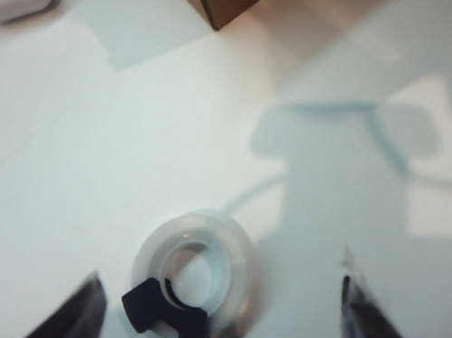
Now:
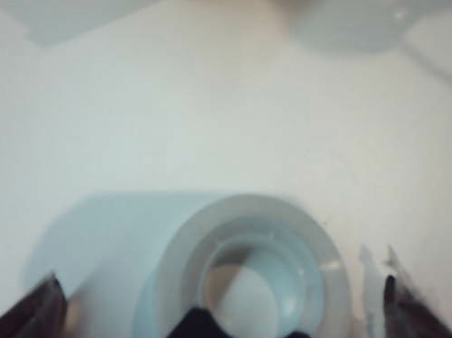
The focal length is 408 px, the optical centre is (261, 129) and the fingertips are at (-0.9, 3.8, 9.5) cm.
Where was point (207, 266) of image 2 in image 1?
[172, 251]
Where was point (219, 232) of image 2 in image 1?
[181, 234]
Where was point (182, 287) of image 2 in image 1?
[151, 263]
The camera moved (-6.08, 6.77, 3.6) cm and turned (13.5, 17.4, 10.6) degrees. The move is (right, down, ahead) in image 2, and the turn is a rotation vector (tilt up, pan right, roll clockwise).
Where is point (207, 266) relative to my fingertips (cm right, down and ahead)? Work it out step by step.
Match in image 1: (172, 251)
Lens distortion: small
Without the rotation = (172, 251) rotated by (-13.5, -17.4, -10.6) degrees = (50, 422)
Disparity in x = 50 - 207 = -157 px
Pixels from centre = 50 - 261 = -211 px
Depth = (focal length * move right - pixels from centre * move ahead) / disparity = (408 * (-6.08) - (-211) * 3.6) / (-157) = (-2480.64 - (-759.6)) / (-157) = -1721.04 / (-157) = 11.0 cm
Right of the camera = (x - centre x) * depth / focal length = (207 - 261) * 11.0 / 408 = -1.5 cm
Down from the camera = (y - centre y) * depth / focal length = (266 - 129) * 11.0 / 408 = 3.7 cm
Offset = (right, down, depth) - fingertips = (-1.5, 3.7, 11.0) - (-0.9, 3.8, 9.5) = (-0.6, -0.1, 1.5) cm
If I closed now, would that point be between the fingertips? maybe
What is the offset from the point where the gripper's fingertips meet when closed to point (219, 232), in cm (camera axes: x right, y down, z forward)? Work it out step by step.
Match in image 1: (181, 234)
Lens distortion: small
Without the rotation = (181, 234) rotated by (-13.5, -17.4, -10.6) degrees = (60, 395)
Disparity in y = 395 - 232 = 163 px
Pixels from centre = 395 - 129 = 266 px
Depth = (focal length * move down - pixels from centre * move ahead) / disparity = (408 * 6.77 - 266 * 3.6) / 163 = (2762.16 - 957.6) / 163 = 1804.56 / 163 = 11.1 cm
Right of the camera = (x - centre x) * depth / focal length = (219 - 261) * 11.1 / 408 = -1.1 cm
Down from the camera = (y - centre y) * depth / focal length = (232 - 129) * 11.1 / 408 = 2.8 cm
Offset = (right, down, depth) - fingertips = (-1.1, 2.8, 11.1) - (-0.9, 3.8, 9.5) = (-0.2, -1.0, 1.6) cm
If I closed now, would that point be between the fingertips? no
